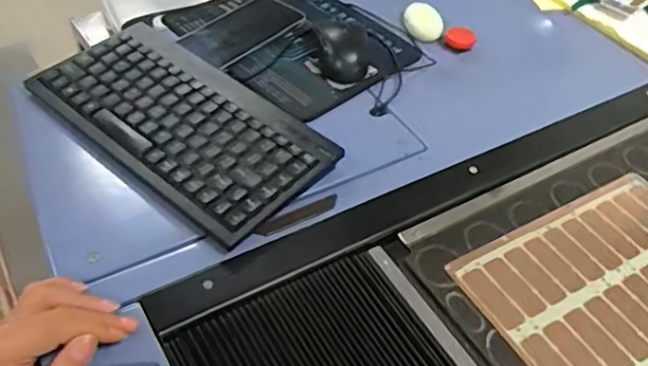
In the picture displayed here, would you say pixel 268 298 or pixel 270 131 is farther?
pixel 270 131

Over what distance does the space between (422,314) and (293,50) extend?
1.201 feet

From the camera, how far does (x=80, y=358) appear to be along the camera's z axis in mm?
393

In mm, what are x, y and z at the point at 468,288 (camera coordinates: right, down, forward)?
(119, 87, 488)

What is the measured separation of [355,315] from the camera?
1.500 feet

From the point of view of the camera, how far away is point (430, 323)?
0.46 meters

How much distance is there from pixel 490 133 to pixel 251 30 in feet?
0.97

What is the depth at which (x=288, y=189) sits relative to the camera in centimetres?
51.3

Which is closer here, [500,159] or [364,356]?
[364,356]

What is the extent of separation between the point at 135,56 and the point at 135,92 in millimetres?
57

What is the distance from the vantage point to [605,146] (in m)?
0.63

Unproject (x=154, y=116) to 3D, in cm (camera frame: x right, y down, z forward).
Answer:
(-15.9, -6.3, 55.8)

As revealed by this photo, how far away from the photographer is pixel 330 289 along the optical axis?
46.7cm

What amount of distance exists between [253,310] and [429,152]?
25.8 cm

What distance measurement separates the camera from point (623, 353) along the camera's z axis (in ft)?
1.51

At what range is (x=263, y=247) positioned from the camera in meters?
0.49

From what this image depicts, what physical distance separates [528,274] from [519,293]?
0.91 inches

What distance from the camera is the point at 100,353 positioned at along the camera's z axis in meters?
0.41

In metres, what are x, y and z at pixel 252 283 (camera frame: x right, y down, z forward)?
(-0.056, 0.079, 0.467)

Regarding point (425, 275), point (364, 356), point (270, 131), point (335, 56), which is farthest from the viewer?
point (335, 56)

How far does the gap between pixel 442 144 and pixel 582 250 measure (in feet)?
0.55

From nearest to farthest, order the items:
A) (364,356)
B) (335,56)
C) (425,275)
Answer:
1. (364,356)
2. (425,275)
3. (335,56)

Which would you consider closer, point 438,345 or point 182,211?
point 438,345
